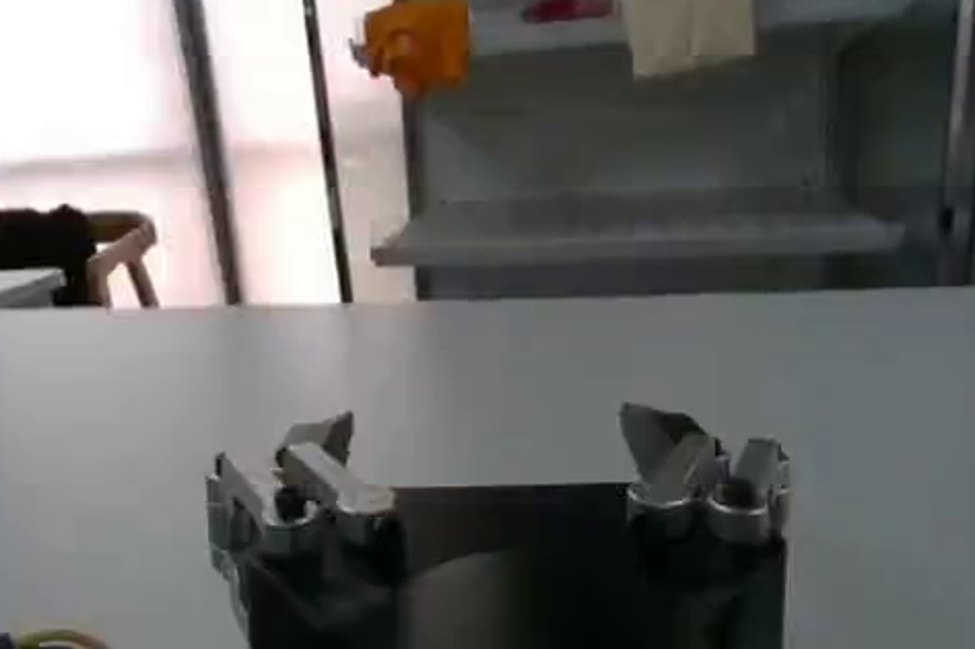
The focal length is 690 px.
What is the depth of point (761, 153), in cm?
141.7
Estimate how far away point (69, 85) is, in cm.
203.1
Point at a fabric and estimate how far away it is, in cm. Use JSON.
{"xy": [17, 240], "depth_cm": 181.2}
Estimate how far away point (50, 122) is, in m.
2.079
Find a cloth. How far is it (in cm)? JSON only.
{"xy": [685, 7], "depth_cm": 105.7}
